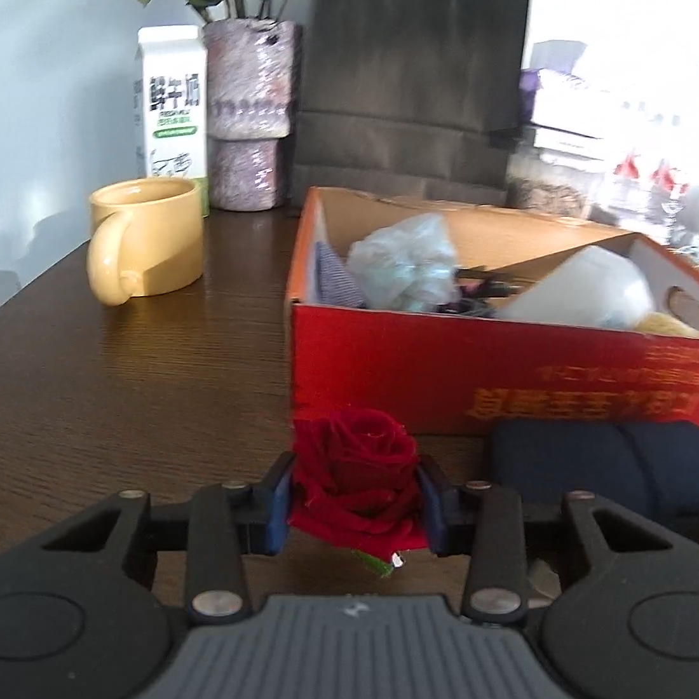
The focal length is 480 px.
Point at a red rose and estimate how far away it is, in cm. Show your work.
Position in the image: (355, 481)
Edge pixels: (358, 409), (358, 549)
Size in pixels = 549 - 409 = 140 px
Actual size ~ 4.1 cm
Depth = focal length * actual size / size in pixels = 480 * 4.1 / 140 = 14.1 cm
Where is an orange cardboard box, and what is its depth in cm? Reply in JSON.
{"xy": [440, 372], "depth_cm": 21.4}
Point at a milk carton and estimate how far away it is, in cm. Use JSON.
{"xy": [171, 54], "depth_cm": 41.1}
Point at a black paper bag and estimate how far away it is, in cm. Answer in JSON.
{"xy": [408, 103], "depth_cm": 49.1}
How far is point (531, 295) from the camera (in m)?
0.291
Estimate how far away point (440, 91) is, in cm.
48.2
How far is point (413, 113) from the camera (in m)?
0.497
